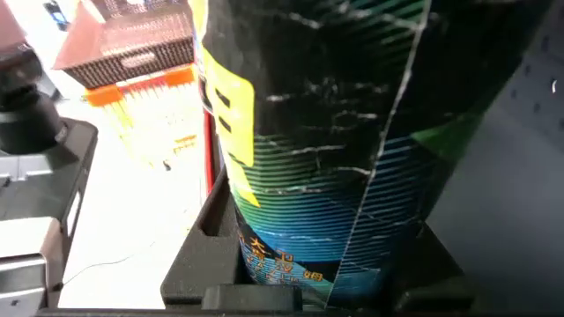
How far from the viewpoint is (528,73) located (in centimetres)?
25.5

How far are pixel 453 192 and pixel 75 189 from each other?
18.09 inches

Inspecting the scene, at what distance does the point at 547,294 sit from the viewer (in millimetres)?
180

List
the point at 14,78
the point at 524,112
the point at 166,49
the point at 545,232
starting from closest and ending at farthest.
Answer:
the point at 545,232 < the point at 524,112 < the point at 14,78 < the point at 166,49

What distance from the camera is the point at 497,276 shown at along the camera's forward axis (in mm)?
190

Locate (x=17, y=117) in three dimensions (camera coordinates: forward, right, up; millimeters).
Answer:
(375, -351, 53)

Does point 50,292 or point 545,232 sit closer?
point 545,232

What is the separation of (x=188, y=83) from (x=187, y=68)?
4.2 cm

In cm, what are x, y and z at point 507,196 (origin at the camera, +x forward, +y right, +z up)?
(23.2, 18.2, -3.2)

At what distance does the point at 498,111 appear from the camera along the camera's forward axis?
0.288m

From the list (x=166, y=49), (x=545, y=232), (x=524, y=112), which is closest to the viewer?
(x=545, y=232)

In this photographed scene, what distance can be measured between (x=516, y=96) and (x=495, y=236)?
143 mm

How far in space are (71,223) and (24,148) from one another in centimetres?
12.8

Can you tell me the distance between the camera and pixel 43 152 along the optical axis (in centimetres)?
40.6

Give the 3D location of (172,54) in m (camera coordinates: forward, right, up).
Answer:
(0.675, -0.261, 0.244)

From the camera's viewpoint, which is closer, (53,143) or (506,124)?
(506,124)

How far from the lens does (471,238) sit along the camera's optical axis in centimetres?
21.0

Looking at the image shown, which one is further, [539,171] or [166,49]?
[166,49]

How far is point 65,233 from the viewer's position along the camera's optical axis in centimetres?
36.0

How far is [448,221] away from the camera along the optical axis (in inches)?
8.73

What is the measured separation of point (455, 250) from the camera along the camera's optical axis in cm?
20.5

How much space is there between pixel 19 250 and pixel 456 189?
0.452m

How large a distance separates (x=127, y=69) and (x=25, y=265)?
0.486 meters
